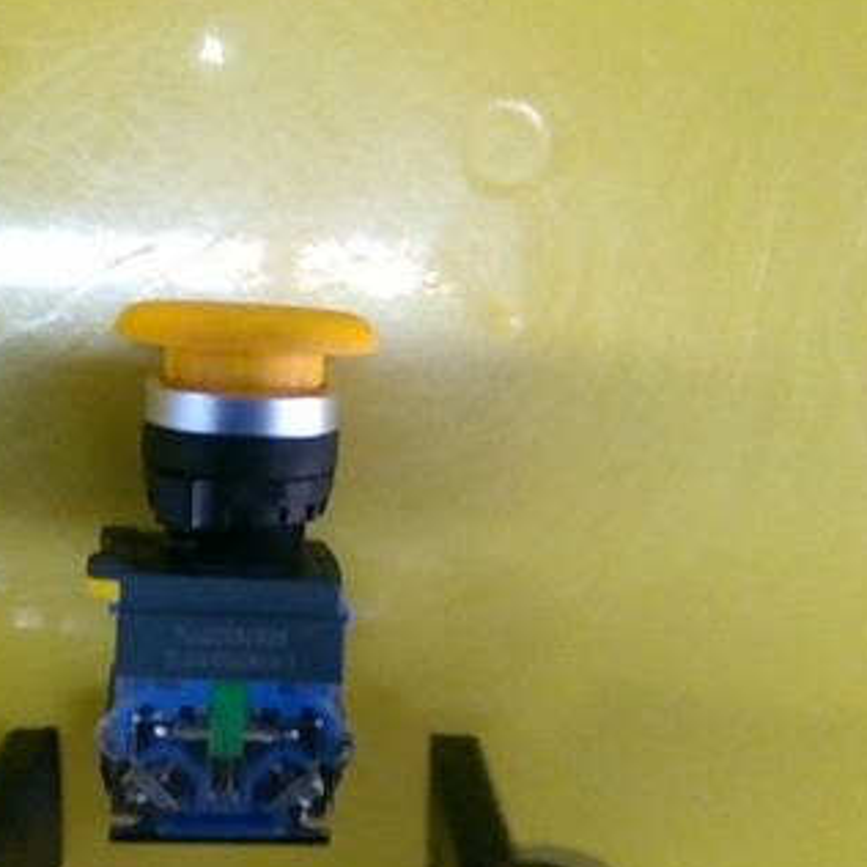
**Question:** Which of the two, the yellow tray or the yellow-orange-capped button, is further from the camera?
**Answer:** The yellow tray, it's more distant.

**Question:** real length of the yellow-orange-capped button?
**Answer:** Roughly 3.2 centimeters at its longest.

